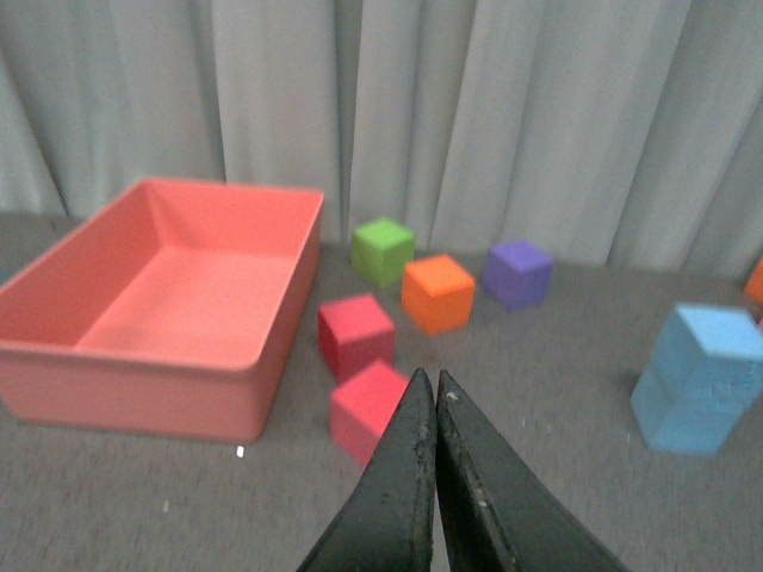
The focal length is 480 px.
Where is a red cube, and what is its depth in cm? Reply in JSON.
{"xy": [371, 406], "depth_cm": 37.6}
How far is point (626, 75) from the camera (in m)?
0.552
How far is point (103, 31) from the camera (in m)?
0.594
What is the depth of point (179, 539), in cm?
33.8
